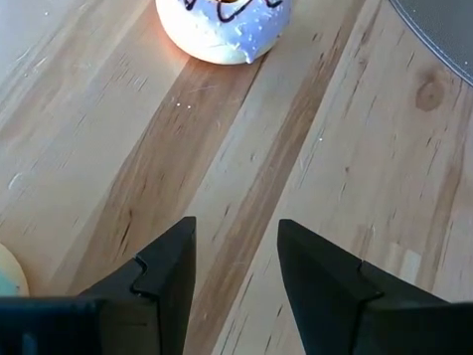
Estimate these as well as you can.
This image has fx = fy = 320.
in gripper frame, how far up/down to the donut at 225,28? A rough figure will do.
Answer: 7 centimetres up
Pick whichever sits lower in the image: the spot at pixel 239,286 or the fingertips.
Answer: the spot at pixel 239,286
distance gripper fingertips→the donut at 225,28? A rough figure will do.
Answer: 13 centimetres
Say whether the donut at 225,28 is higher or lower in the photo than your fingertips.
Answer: higher
